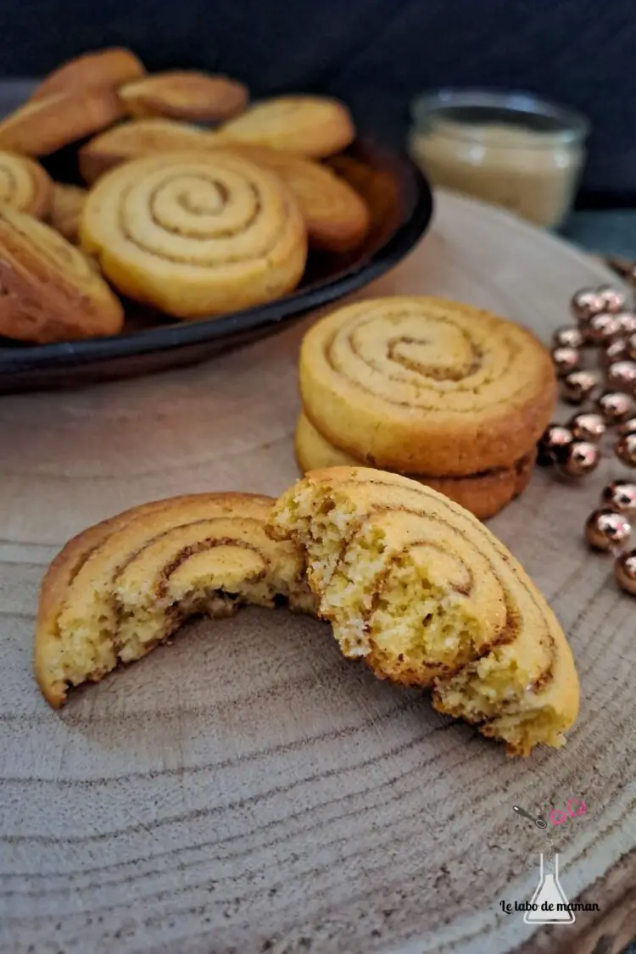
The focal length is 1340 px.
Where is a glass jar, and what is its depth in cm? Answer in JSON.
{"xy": [500, 149], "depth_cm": 49.8}
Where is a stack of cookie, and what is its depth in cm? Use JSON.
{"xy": [426, 397], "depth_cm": 31.2}
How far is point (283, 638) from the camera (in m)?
0.29
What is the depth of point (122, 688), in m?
0.28
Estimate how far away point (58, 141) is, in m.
0.39
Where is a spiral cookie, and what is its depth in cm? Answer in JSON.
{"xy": [432, 602], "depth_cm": 26.4}
